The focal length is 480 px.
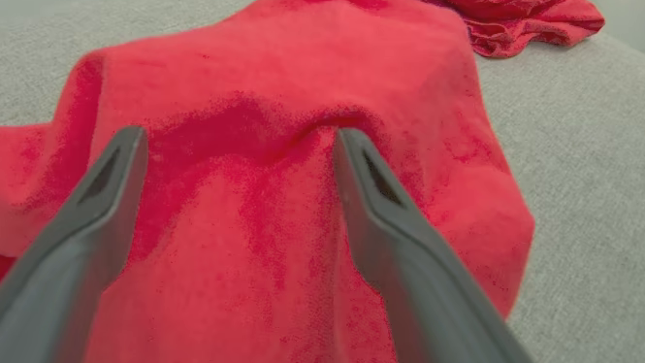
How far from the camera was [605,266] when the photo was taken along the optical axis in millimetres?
271

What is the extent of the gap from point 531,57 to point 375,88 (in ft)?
1.074

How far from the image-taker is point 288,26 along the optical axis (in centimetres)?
14.4

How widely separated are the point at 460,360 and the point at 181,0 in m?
0.346

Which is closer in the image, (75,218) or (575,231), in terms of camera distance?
(75,218)

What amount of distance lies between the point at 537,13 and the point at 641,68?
13.3 cm

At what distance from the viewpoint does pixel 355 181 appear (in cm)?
9.5

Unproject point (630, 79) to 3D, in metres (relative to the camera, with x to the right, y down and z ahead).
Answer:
(0.258, -0.088, 0.445)

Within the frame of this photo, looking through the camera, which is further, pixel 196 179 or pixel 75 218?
pixel 196 179

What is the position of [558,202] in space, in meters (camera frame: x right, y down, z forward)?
(0.127, 0.010, 0.292)

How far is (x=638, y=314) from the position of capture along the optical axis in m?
0.258

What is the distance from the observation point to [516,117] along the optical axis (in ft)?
1.106

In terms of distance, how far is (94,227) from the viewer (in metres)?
0.075

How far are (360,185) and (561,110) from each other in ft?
1.042

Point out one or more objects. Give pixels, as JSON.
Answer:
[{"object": "garment", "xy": [284, 105]}]

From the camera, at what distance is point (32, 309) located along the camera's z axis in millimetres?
61

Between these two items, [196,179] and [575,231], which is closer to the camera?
[196,179]

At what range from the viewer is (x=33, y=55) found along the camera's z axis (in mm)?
254
